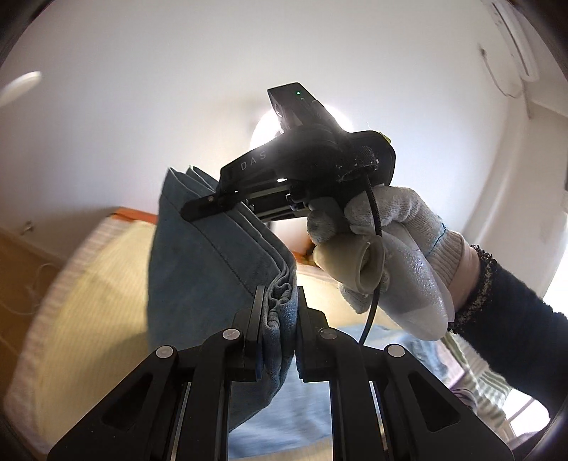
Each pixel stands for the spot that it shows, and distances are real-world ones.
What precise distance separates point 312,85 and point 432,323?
22.17 inches

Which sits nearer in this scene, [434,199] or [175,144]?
[175,144]

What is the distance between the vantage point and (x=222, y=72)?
15.93 inches

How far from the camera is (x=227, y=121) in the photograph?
47.2cm

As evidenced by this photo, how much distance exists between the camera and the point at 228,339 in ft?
0.237

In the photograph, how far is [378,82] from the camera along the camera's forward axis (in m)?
0.464

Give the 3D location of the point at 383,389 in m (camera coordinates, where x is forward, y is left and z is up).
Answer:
(0.053, -0.034, -0.051)

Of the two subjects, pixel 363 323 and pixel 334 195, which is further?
pixel 363 323

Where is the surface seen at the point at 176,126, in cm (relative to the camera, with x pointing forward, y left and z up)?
(44.4, 25.4, 26.7)

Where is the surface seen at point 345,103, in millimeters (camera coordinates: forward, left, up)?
(492, -173, 355)

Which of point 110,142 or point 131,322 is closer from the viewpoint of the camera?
point 131,322

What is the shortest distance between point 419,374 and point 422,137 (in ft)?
2.571

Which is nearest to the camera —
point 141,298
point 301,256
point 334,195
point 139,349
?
point 334,195

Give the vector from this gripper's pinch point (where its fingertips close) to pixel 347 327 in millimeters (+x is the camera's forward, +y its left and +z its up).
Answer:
(285, -141, -159)

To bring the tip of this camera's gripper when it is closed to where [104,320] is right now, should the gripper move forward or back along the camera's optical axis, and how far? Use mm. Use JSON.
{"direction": "forward", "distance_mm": 67}

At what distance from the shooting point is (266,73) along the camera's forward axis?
1.404ft

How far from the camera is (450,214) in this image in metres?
0.783

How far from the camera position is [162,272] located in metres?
0.160

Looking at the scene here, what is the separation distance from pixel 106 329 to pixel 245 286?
224 millimetres

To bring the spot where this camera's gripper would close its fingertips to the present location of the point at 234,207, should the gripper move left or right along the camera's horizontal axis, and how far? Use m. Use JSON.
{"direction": "left", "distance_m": 0.031}

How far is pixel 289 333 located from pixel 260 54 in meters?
0.580

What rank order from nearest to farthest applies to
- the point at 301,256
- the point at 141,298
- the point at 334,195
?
the point at 334,195 < the point at 141,298 < the point at 301,256

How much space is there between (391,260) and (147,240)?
0.428 metres

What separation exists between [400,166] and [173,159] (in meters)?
0.679

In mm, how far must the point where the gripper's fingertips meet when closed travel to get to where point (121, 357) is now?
218

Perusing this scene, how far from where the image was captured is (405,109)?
51.6cm

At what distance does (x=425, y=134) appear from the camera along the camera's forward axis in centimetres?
57.0
